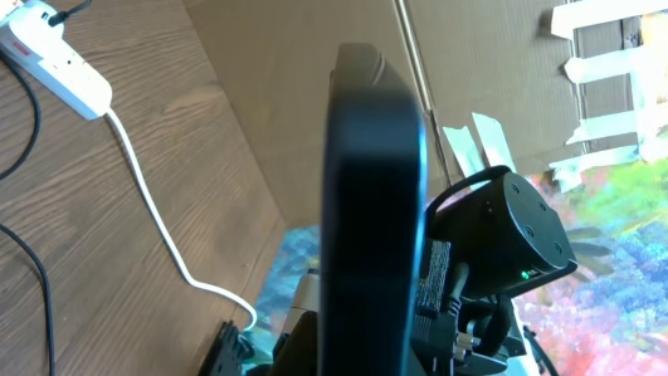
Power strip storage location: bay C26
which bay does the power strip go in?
It goes in bay C26.
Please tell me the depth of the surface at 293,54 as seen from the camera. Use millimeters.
899
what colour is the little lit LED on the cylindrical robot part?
Green
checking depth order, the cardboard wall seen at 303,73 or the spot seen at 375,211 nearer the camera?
spot seen at 375,211
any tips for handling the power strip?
Grip the body, don't pull the cable
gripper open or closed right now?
Can't tell from this view, a blurry dark part blocks the middle of the frame.
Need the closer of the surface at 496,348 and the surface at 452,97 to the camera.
surface at 496,348
